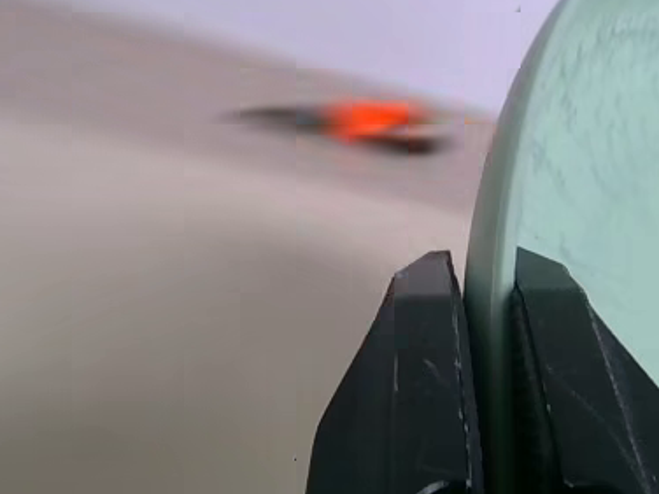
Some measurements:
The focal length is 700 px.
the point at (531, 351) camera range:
2.8 inches
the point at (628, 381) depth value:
2.6 inches
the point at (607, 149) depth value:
5.2 inches
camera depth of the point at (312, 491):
2.5 inches
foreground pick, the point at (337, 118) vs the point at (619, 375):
the point at (619, 375)
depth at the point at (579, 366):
2.7 inches
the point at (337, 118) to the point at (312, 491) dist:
18.3 inches
